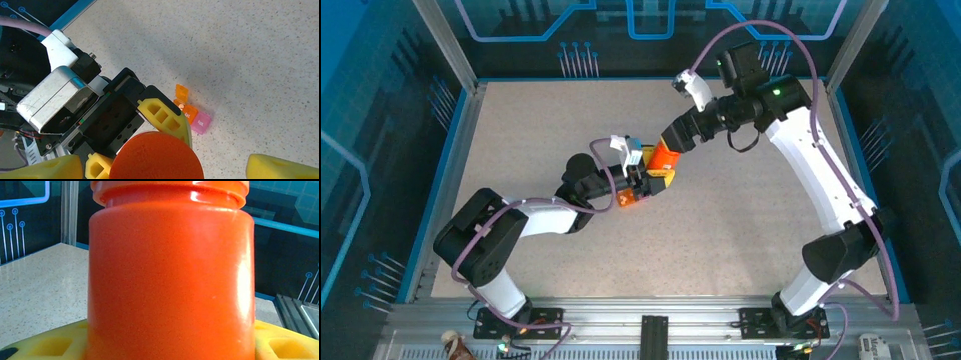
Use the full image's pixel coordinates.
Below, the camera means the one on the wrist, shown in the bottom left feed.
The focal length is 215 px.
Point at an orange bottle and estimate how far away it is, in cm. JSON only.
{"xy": [166, 282], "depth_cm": 4.9}
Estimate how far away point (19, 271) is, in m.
0.526
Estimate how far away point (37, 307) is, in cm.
41.9
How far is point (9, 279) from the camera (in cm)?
48.7
